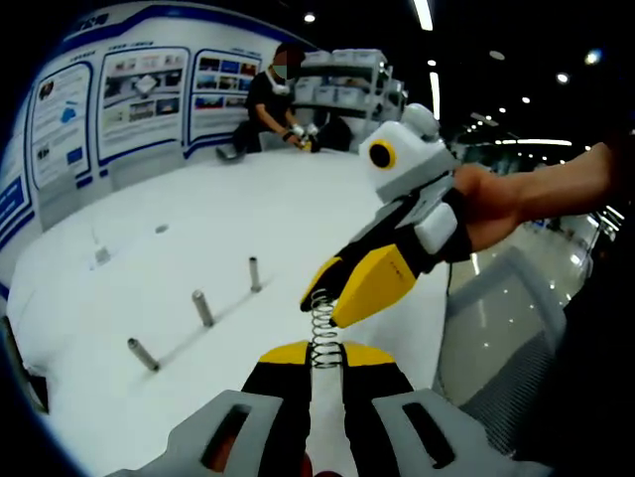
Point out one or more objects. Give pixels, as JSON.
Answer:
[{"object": "spring", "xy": [324, 332]}]

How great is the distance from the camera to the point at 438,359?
0.733 feet

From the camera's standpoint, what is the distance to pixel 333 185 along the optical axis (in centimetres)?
78.9

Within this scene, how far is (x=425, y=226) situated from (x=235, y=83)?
2690 mm

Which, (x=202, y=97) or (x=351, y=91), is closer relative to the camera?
(x=202, y=97)

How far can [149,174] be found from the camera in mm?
723

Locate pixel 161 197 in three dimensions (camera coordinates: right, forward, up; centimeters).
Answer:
(-53.7, 54.7, 15.6)

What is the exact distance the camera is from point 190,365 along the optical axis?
0.590 ft

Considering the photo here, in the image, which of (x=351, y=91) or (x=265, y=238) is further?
(x=351, y=91)

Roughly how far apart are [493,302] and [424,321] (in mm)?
123

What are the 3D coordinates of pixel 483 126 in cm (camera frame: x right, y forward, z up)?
(454.7, 387.3, 326.4)

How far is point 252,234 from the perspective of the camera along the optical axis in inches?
16.93

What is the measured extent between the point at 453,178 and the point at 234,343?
29.0 cm

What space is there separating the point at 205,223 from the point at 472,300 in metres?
0.572

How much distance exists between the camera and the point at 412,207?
0.164 meters

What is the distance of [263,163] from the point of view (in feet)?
3.293

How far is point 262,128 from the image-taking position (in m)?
1.302
